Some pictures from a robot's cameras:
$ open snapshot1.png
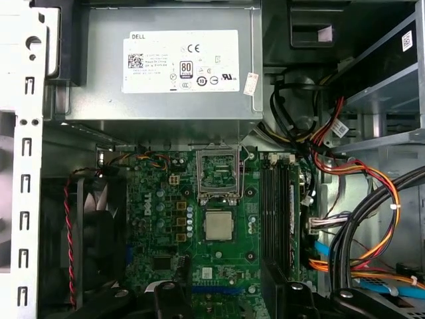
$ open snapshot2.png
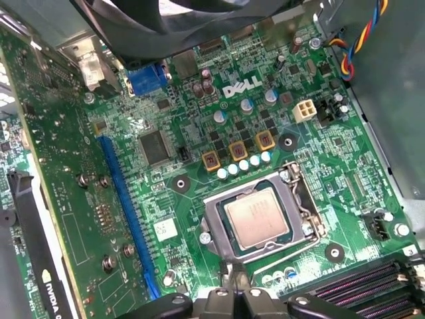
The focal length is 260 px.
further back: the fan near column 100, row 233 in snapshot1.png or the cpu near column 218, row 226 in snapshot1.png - The cpu.
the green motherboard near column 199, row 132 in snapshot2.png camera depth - 18 cm.
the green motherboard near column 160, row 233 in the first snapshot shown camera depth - 31 cm.
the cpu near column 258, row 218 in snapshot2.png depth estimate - 16 cm.
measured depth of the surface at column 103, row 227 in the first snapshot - 21 cm.
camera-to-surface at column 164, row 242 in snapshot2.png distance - 17 cm.
